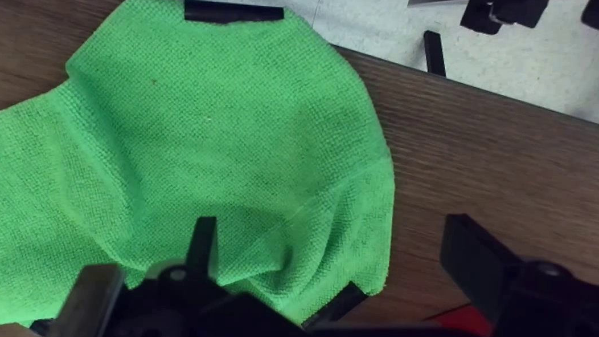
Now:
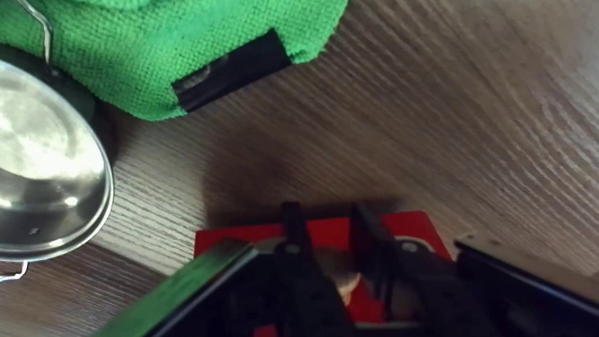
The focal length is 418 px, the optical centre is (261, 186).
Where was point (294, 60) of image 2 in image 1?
[370, 294]
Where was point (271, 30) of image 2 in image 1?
[350, 282]
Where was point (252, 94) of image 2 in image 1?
[350, 313]
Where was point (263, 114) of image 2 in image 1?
[360, 322]
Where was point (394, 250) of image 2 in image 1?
on the gripper
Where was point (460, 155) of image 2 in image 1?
hidden
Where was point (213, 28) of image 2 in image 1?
[318, 291]
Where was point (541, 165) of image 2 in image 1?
hidden
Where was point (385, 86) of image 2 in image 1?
[433, 286]
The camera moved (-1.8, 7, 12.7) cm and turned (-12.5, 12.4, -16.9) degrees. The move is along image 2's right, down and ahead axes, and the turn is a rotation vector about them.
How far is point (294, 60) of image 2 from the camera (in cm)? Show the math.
In image 1: (370, 294)
Lens distortion: small
Corrected for the turn = (370, 294) rotated by (12.5, -12.4, 16.9) degrees = (255, 212)
Shift in y = 212 - 60 = 152 px
Pixels from centre = 212 - 186 = 26 px
Depth = (focal length · move down - pixels from centre · move ahead) / shift = (418 · 7 - 26 · 12.7) / 152 = (2926 - 330.2) / 152 = 2595.8 / 152 = 17.1 cm
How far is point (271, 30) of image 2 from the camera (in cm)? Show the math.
In image 1: (350, 282)
Lens distortion: small
Corrected for the turn = (350, 282) rotated by (12.5, -12.4, 16.9) degrees = (241, 197)
Shift in y = 197 - 30 = 167 px
Pixels from centre = 197 - 186 = 11 px
Depth = (focal length · move down - pixels from centre · move ahead) / shift = (418 · 7 - 11 · 12.7) / 167 = (2926 - 139.7) / 167 = 2786.3 / 167 = 16.7 cm
